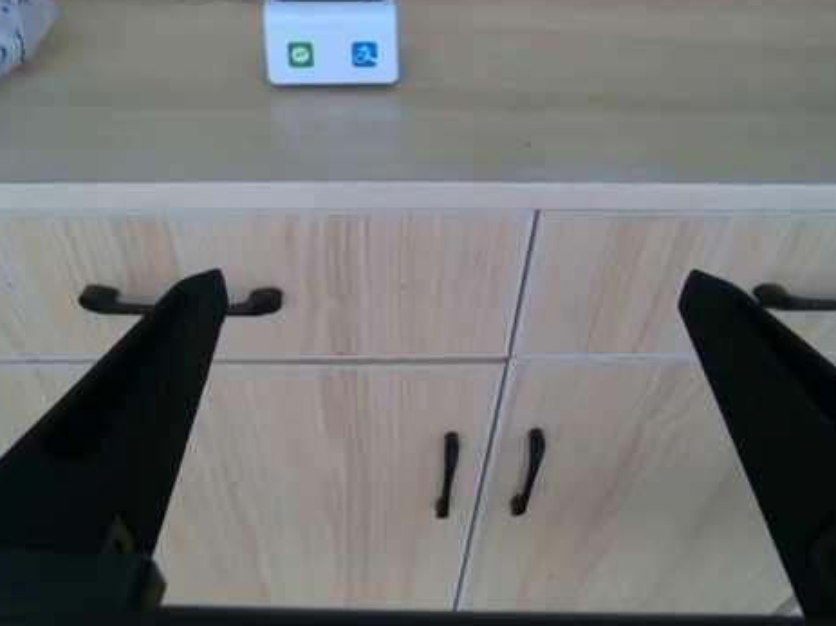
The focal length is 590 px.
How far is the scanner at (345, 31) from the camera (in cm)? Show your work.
Actual size ≈ 9.1 cm
Endpoints: (264, 31), (398, 31)
Apparent size = 398 − 264 = 134 px
Depth = focal length × actual size ÷ apparent size = 590 × 9.1 ÷ 134 = 40.1 cm
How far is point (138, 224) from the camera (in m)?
0.35
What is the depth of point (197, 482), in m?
0.54
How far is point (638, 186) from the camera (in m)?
0.34
